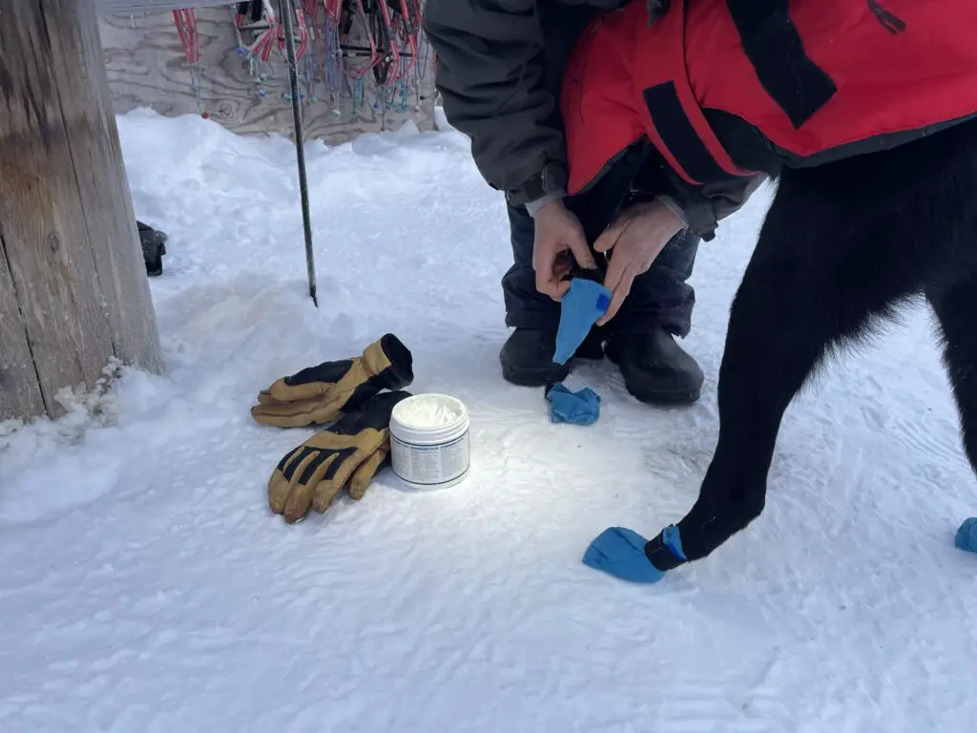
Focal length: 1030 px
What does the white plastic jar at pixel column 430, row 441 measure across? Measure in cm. 10 centimetres.
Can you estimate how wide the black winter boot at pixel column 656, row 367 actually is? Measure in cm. 10 centimetres.
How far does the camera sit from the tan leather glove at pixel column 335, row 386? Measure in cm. 141 centimetres.
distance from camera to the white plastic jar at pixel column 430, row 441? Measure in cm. 128 centimetres.
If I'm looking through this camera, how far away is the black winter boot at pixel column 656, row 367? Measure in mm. 1504 millimetres.
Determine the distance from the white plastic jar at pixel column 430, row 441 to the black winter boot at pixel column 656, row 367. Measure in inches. 16 inches.
